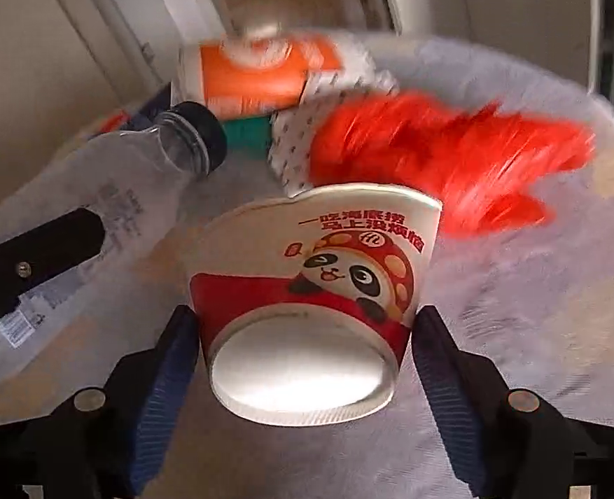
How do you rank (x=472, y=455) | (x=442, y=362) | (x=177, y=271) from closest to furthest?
(x=472, y=455) → (x=442, y=362) → (x=177, y=271)

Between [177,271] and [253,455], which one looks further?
[177,271]

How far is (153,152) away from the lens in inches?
7.40

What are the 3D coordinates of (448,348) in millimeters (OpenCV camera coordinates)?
(34, 24, 99)

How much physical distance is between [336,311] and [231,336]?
0.087 ft

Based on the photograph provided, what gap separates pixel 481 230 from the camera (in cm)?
19.9

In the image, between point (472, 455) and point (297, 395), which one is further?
point (297, 395)

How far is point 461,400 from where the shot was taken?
0.277 feet

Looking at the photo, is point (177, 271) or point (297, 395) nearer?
point (297, 395)

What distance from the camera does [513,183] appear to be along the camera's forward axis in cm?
17.8

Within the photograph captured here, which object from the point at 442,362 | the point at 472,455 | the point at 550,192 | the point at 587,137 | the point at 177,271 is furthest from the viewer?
the point at 177,271

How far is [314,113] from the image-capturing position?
253 millimetres

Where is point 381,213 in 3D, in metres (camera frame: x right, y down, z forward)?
(0.023, -0.011, 0.133)

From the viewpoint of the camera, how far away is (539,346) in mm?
169

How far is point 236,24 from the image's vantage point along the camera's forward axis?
2.639 m

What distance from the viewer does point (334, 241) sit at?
0.122 metres

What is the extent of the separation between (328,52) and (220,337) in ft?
0.724

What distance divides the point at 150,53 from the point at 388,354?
247.1 cm

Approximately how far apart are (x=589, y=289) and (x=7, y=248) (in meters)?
0.237

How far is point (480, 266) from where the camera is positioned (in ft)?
0.664

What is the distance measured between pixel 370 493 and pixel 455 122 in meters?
0.167

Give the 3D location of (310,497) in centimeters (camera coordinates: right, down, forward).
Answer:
(0.1, 10.9, 16.7)

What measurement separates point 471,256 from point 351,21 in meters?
2.307
